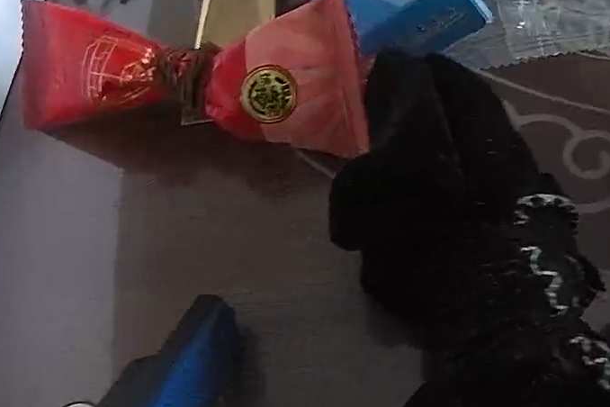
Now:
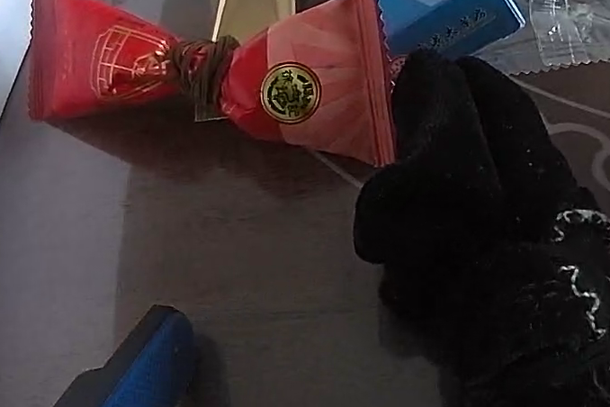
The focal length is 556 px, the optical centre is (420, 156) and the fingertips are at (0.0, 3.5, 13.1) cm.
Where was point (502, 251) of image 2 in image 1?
[465, 234]
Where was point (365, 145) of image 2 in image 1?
[341, 140]
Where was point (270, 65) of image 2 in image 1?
[249, 68]
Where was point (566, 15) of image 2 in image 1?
[534, 10]
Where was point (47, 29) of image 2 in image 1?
[38, 41]
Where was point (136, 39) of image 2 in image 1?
[122, 48]
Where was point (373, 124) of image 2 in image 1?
[349, 121]
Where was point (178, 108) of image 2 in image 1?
[165, 113]
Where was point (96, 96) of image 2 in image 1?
[87, 104]
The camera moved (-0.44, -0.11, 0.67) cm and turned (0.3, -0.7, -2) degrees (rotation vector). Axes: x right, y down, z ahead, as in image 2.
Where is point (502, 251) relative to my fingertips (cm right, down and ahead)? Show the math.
Same point in image 1: (465, 234)
Lens distortion: small
With the camera's turn undone = (465, 234) rotated by (-0.3, 0.7, 2) degrees = (469, 239)
Parallax in x = 469 − 502 = -33 px
Pixels from centre = 469 − 420 = 49 px
Depth = (focal length × move right − pixels from centre × move ahead) ÷ parallax = (556 × (-0.44) − 49 × 0.67) ÷ (-33) = (-244.64 − 32.83) ÷ (-33) = -277.47 ÷ (-33) = 8.4 cm
Right of the camera = (x − centre x) × depth ÷ focal length = (502 − 420) × 8.4 ÷ 556 = 1.2 cm
Down from the camera = (y − centre y) × depth ÷ focal length = (251 − 156) × 8.4 ÷ 556 = 1.4 cm
Offset = (right, down, depth) − fingertips = (1.2, 1.4, 8.4) − (0.0, 3.5, 13.1) = (1.2, -2.1, -4.7) cm
Between the fingers? no
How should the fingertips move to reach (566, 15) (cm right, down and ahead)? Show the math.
Same point in image 1: (534, 10)
Lens distortion: small
With the camera's turn undone = (534, 10) rotated by (-0.3, 0.7, 2) degrees = (546, 17)
Parallax in x = 546 − 566 = -20 px
Pixels from centre = 546 − 420 = 126 px
Depth = (focal length × move right − pixels from centre × move ahead) ÷ parallax = (556 × (-0.44) − 126 × 0.67) ÷ (-20) = (-244.64 − 84.42) ÷ (-20) = -329.06 ÷ (-20) = 16.5 cm
Right of the camera ≈ 4.5 cm
Down from the camera ≈ -4.3 cm
Offset = (right, down, depth) − fingertips = (4.5, -4.3, 16.5) − (0.0, 3.5, 13.1) = (4.5, -7.8, 3.4) cm
Between the fingers? no
